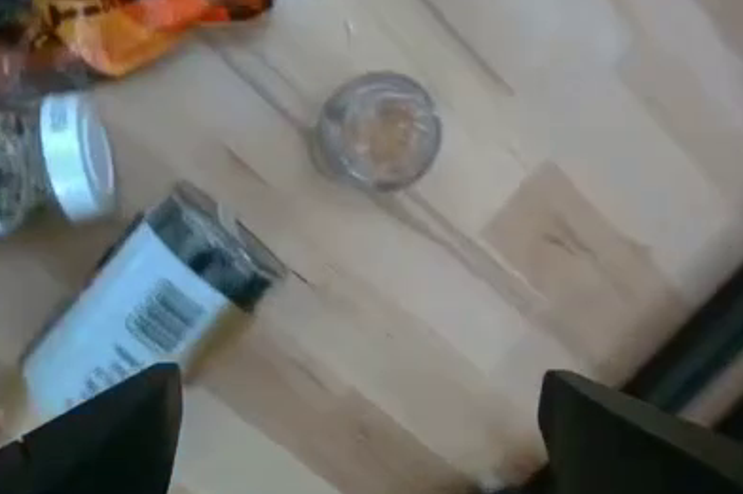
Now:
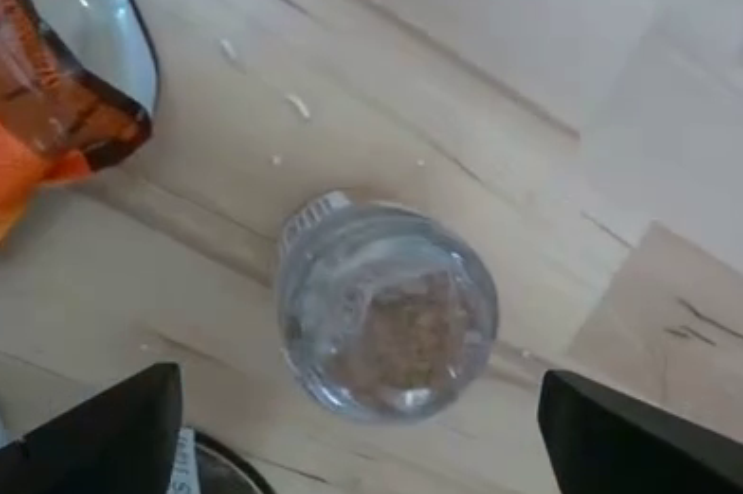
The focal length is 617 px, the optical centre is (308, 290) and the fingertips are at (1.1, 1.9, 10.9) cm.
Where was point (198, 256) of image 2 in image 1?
[267, 105]
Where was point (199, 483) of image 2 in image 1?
[239, 234]
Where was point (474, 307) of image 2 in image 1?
[429, 129]
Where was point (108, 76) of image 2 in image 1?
out of view
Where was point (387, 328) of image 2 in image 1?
[381, 125]
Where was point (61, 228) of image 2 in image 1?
[188, 65]
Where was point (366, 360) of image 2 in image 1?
[367, 138]
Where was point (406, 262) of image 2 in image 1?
[398, 91]
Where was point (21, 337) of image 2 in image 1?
[142, 128]
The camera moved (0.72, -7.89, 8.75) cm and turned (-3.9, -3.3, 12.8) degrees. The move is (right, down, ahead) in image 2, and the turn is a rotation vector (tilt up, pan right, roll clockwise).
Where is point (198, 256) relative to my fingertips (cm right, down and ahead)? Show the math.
In image 1: (267, 105)
Lens distortion: small
With the camera's turn undone = (267, 105) rotated by (3.9, 3.3, -12.8) degrees = (256, 70)
Shift in y = 70 - 256 = -186 px
Pixels from centre = 70 - 290 = -220 px
Depth = (focal length * move down - pixels from centre * move ahead) / shift = (617 * (-7.89) - (-220) * 8.75) / (-186) = (-4868.13 - (-1925)) / (-186) = -2943.13 / (-186) = 15.8 cm
Right of the camera = (x - centre x) * depth / focal length = (198 - 308) * 15.8 / 617 = -2.8 cm
Down from the camera = (y - centre y) * depth / focal length = (256 - 290) * 15.8 / 617 = -0.9 cm
Offset = (right, down, depth) - fingertips = (-2.8, -0.9, 15.8) - (1.1, 1.9, 10.9) = (-3.9, -2.8, 4.9) cm
Between the fingers? no
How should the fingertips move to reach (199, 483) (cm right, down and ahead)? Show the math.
In image 1: (239, 234)
Lens distortion: small
With the camera's turn undone = (239, 234) rotated by (3.9, 3.3, -12.8) degrees = (259, 205)
Shift in y = 205 - 483 = -278 px
Pixels from centre = 205 - 290 = -85 px
Depth = (focal length * move down - pixels from centre * move ahead) / shift = (617 * (-7.89) - (-85) * 8.75) / (-278) = (-4868.13 - (-743.75)) / (-278) = -4124.38 / (-278) = 14.8 cm
Right of the camera = (x - centre x) * depth / focal length = (199 - 308) * 14.8 / 617 = -2.6 cm
Down from the camera = (y - centre y) * depth / focal length = (483 - 290) * 14.8 / 617 = 4.6 cm
Offset = (right, down, depth) - fingertips = (-2.6, 4.6, 14.8) - (1.1, 1.9, 10.9) = (-3.7, 2.7, 3.9) cm
Between the fingers? no
